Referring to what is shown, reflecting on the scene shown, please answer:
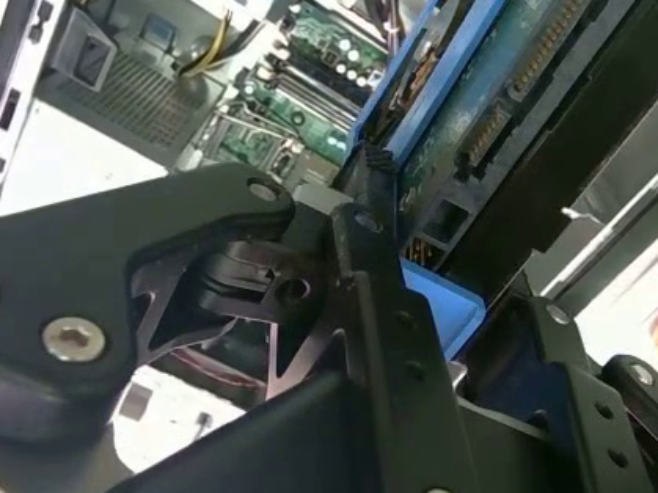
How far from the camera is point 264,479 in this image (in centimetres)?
6.7

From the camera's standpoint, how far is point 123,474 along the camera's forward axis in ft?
0.228

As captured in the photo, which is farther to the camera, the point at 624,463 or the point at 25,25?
the point at 25,25

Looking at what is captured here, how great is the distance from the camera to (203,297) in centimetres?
10.5

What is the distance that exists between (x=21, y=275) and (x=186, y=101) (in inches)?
15.38

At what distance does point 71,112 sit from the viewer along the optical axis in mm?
363

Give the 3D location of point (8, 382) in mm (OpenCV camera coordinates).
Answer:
(-31, 13, 64)

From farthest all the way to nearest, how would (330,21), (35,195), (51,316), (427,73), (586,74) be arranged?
(330,21) → (35,195) → (427,73) → (586,74) → (51,316)

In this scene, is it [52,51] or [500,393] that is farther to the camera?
[52,51]

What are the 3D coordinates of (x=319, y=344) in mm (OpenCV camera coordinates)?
(-1, 15, 99)

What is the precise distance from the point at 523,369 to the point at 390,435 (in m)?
0.050

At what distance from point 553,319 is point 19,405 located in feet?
0.303

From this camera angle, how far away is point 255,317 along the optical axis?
0.112 metres

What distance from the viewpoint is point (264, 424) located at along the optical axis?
7.3 centimetres

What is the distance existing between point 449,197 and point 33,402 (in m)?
0.082

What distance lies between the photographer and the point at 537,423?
98 mm

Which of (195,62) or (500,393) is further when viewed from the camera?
(195,62)

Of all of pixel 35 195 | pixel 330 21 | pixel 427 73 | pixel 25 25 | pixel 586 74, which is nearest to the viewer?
pixel 586 74

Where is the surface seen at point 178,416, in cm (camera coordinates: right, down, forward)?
(-16.3, 18.7, 69.9)

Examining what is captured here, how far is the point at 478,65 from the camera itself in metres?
0.129

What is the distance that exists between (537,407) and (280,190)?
0.057 meters

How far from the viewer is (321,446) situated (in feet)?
0.241
